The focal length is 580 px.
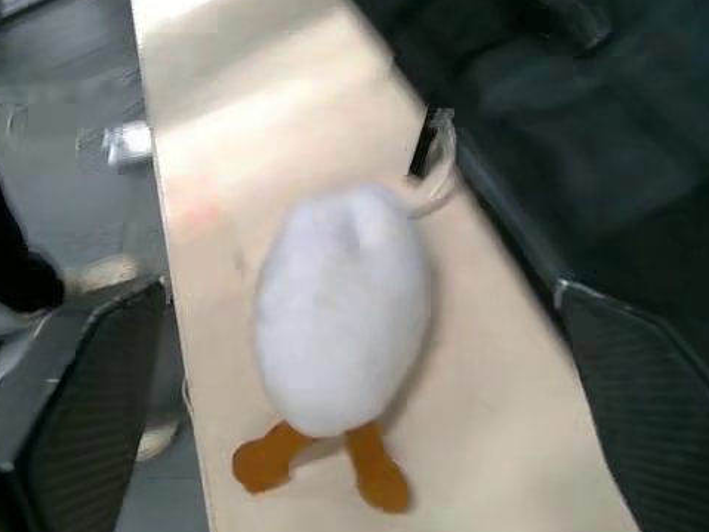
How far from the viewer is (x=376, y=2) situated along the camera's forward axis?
277 millimetres

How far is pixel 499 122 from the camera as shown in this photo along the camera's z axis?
22.1 cm

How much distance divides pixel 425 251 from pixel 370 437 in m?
0.07

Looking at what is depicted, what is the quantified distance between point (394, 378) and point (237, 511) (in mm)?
65

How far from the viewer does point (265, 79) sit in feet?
0.88

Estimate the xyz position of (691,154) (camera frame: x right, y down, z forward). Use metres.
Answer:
(0.104, -0.034, 0.185)

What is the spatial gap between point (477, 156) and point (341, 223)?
5.7cm

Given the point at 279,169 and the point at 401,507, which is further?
the point at 279,169

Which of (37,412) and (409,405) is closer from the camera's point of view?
(37,412)

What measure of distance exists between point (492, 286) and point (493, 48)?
101mm

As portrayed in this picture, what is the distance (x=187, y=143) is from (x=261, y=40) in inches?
2.68

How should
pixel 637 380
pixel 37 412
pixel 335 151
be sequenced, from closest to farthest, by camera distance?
pixel 37 412 < pixel 637 380 < pixel 335 151

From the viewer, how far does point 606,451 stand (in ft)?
0.30

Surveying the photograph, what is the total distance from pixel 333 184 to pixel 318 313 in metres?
0.06

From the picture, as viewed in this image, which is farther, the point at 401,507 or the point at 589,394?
the point at 401,507

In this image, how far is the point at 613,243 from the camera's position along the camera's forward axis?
18.5cm

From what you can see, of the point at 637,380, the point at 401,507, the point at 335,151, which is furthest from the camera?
the point at 335,151

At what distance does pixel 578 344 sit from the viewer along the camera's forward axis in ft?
0.32

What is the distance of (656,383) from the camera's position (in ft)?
0.25

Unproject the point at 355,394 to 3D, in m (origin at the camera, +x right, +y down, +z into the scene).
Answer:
(0.000, 0.041, 0.187)

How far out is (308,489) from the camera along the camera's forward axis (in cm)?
18.1

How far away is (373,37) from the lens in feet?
0.88

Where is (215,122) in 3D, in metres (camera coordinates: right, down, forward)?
(-0.064, -0.066, 0.261)
